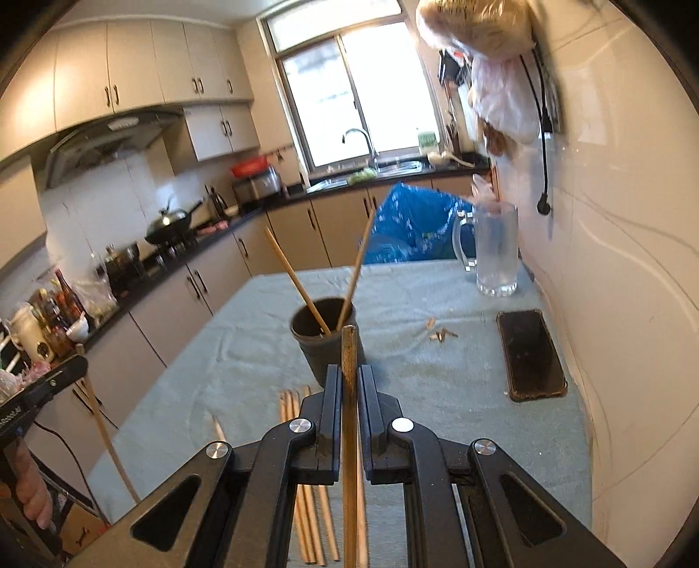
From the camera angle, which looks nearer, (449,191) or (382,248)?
(382,248)

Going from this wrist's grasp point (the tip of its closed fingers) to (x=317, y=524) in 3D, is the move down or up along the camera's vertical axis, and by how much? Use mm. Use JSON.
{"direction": "down", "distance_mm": 180}

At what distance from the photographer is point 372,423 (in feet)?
0.254

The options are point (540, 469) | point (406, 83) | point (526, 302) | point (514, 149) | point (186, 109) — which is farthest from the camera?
point (406, 83)

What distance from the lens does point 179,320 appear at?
1.106m

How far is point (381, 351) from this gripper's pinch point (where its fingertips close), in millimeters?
267

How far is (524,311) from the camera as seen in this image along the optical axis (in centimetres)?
35.8

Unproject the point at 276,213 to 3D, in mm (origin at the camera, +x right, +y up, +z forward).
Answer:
(-459, 597, 1694)

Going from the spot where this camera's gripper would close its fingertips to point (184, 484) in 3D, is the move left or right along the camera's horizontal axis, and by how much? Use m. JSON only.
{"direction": "left", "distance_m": 0.041}

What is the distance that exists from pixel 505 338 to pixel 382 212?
1.921 feet

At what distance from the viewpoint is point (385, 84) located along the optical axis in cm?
149.4

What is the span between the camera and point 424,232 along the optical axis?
82.3cm

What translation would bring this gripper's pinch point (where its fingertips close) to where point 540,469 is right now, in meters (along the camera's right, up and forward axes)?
(0.195, -0.131, 0.045)

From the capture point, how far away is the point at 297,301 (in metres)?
0.578

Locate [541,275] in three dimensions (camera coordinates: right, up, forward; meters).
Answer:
(0.569, 0.077, 0.622)

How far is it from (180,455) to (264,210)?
65.78 inches

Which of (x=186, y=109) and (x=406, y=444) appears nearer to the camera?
(x=406, y=444)

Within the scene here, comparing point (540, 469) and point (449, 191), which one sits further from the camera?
point (449, 191)

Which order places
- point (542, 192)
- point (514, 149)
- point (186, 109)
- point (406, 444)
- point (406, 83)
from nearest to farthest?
point (406, 444)
point (542, 192)
point (514, 149)
point (186, 109)
point (406, 83)

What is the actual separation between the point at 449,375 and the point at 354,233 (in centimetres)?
139.8

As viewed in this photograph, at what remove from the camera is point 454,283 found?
0.488 metres

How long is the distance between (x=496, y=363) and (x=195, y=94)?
6.735 feet

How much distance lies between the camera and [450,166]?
1254mm

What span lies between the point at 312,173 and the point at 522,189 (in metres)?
1.772

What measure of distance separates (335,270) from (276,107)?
192.5 centimetres

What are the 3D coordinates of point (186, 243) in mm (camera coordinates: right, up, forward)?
(-912, 336, 1329)

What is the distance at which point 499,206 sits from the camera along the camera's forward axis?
378mm
